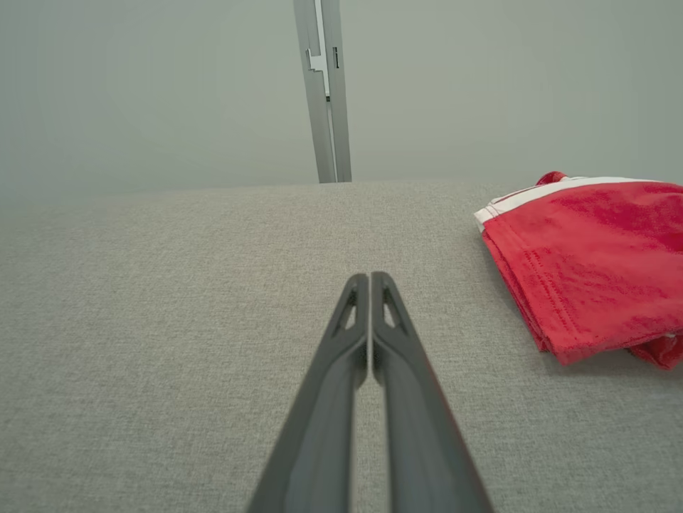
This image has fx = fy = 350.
Question: How far into the scene is the garment at pixel 620,263, counting from the camera?
Answer: 7.9 inches.

Question: Give me the depth of the spot at 562,160.
Answer: 27.9 inches.

Question: Work out how far the spot at 155,52 is from the camera's viewpoint.
Answer: 26.1 inches.

Question: Estimate the camera's range to the spot at 92,88.
Answer: 28.0 inches.

